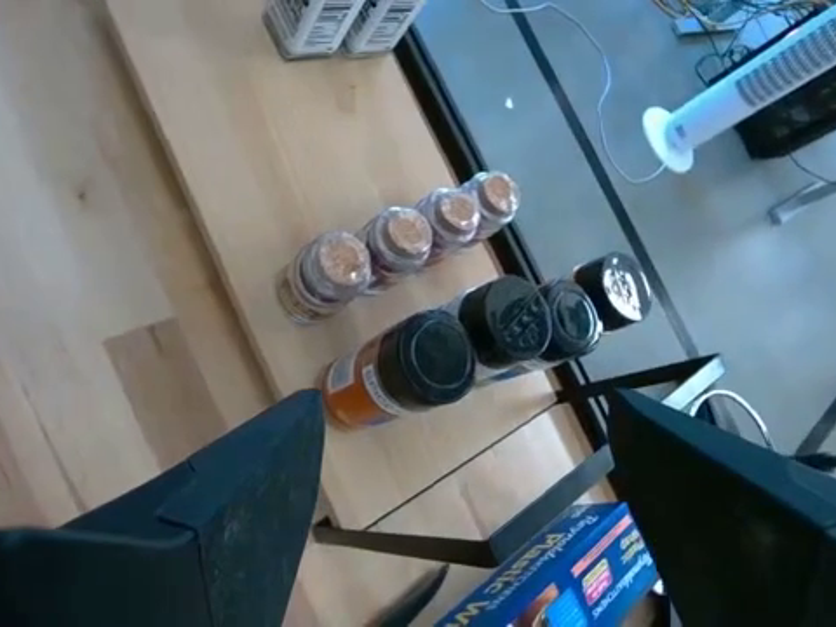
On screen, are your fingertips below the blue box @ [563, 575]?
no
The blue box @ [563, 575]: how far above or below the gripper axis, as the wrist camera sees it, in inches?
down: 9.3 inches
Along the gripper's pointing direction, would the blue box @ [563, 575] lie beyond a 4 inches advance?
yes
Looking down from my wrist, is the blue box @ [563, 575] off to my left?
no
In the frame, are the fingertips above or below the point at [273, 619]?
above
